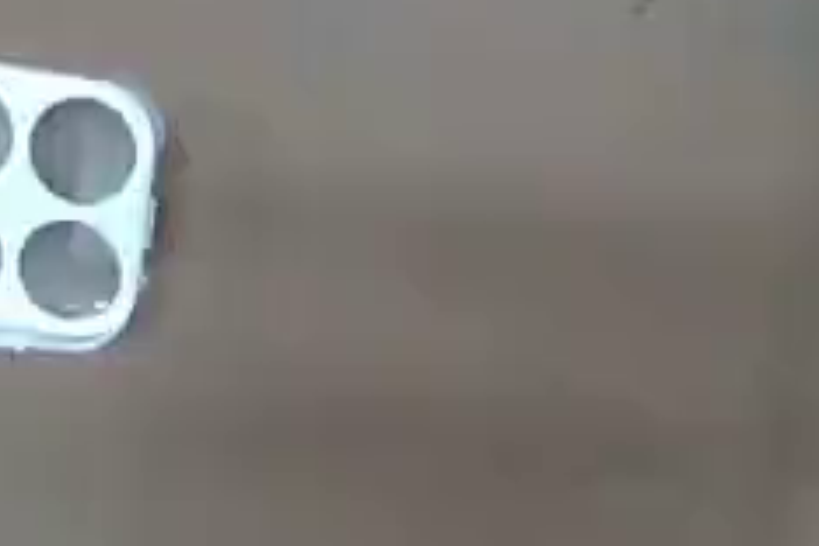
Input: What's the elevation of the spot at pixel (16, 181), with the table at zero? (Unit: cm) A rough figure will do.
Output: 3 centimetres
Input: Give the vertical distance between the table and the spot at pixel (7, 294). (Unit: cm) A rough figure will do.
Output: 3 centimetres
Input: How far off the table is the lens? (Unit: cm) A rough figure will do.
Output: 52 centimetres
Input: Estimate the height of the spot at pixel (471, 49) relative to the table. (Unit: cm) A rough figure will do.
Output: 0 centimetres
